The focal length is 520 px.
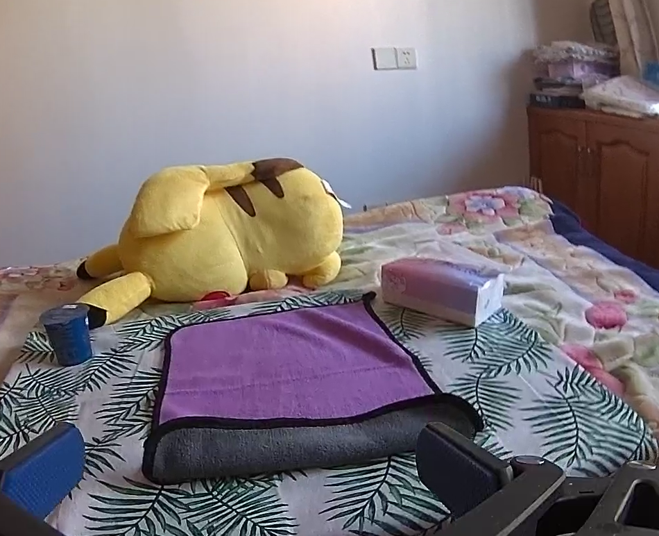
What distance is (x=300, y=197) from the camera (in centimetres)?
86.8

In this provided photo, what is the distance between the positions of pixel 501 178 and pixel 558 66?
540mm

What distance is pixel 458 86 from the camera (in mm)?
1927

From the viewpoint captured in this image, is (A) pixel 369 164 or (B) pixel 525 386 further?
(A) pixel 369 164

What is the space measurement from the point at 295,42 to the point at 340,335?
1.44 meters

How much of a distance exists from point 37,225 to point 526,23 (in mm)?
2133

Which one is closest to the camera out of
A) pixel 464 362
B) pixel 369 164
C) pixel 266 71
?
pixel 464 362

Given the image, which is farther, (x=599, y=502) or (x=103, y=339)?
(x=103, y=339)

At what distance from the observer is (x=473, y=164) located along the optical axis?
203.6cm

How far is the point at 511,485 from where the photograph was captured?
87 millimetres

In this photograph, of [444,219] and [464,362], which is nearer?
[464,362]

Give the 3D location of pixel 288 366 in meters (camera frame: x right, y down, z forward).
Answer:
(-0.046, 0.112, 0.578)

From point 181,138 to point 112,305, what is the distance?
1.18m

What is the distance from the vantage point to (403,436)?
1.407 feet

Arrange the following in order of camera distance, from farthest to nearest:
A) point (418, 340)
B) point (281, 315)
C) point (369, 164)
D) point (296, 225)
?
1. point (369, 164)
2. point (296, 225)
3. point (281, 315)
4. point (418, 340)

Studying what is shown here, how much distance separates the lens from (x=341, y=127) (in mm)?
1886

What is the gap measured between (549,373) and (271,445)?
0.32 m

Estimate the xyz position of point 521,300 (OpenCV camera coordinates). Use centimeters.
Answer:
(30.2, 4.7, 77.2)

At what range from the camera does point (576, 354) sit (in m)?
0.61

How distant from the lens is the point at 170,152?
1774 millimetres

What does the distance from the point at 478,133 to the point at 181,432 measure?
1890 millimetres

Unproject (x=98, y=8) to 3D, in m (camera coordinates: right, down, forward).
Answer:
(-0.786, -0.951, 1.550)

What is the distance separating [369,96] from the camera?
6.145 feet
